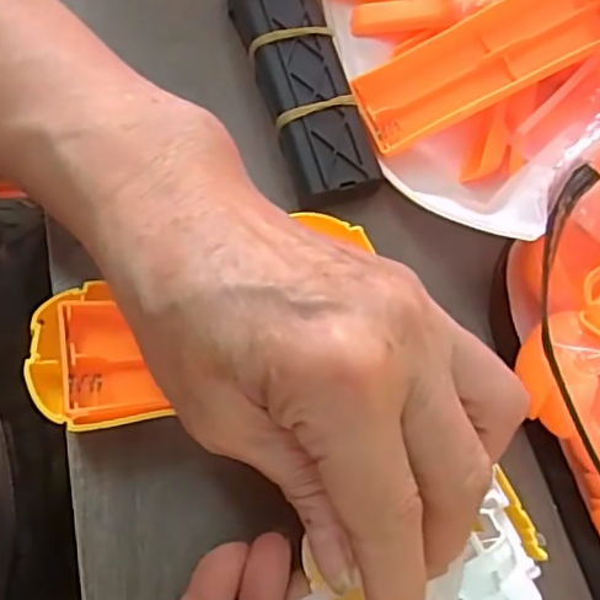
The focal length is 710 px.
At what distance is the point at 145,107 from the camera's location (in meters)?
0.192

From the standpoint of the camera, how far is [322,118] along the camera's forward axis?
0.270m

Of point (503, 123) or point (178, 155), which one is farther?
point (503, 123)

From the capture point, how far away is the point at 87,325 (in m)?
0.213

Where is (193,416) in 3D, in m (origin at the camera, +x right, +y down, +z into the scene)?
(-0.026, 0.028, 0.172)

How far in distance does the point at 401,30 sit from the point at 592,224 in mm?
112

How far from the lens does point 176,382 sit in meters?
0.172

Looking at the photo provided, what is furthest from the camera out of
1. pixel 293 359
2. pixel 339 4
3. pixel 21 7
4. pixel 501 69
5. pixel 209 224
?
pixel 339 4

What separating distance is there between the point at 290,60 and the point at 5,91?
0.120m

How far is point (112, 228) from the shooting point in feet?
0.581

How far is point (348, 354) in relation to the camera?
15.1cm

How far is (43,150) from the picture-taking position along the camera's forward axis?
18.2cm

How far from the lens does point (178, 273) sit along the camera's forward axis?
0.168 meters

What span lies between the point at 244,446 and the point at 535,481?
134 mm

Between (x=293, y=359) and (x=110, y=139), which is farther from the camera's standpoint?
(x=110, y=139)

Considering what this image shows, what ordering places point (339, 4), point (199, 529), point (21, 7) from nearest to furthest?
point (21, 7)
point (199, 529)
point (339, 4)

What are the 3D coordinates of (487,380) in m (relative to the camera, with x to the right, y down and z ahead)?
(0.047, 0.020, 0.186)

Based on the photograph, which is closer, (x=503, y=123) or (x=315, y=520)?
(x=315, y=520)

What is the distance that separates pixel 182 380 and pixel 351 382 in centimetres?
4.3

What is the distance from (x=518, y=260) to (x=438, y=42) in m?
0.091

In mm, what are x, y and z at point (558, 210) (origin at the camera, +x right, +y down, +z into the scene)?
(86, -30, 246)

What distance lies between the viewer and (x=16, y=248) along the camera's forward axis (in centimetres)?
38.0
